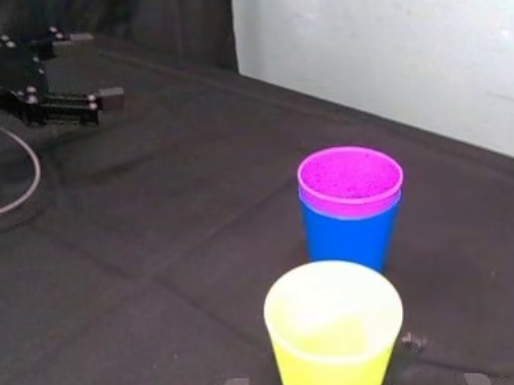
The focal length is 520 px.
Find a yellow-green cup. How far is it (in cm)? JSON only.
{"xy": [334, 347], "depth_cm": 28.8}
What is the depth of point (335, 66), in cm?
93.2
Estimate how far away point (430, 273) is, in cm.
38.3
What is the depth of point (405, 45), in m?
0.826
